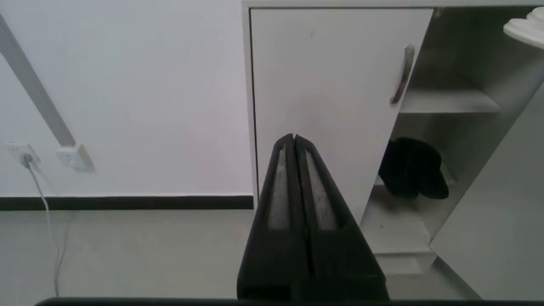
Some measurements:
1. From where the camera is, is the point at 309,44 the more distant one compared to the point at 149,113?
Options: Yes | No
No
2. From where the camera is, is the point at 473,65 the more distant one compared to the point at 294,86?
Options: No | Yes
Yes
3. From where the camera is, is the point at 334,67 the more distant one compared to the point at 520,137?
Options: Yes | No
No
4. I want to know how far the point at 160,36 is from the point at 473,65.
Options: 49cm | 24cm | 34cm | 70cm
70cm
